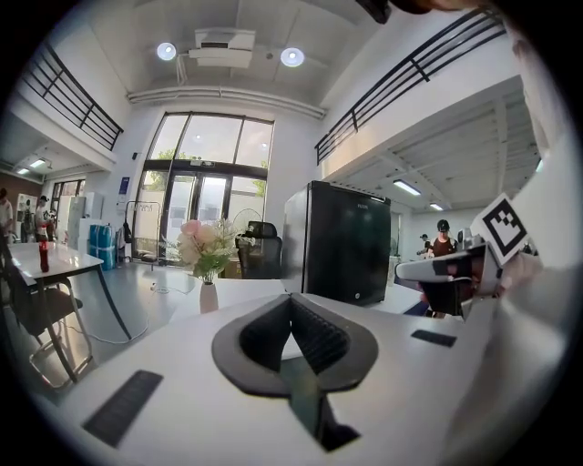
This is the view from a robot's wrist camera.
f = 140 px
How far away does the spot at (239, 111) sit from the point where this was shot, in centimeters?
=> 326.5 cm
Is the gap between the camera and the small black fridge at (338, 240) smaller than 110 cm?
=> Yes
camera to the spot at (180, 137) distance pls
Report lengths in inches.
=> 110.1 in
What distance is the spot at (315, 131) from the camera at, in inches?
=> 153.8 in
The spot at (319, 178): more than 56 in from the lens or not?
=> Yes
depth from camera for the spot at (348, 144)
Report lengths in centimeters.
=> 229.3 cm
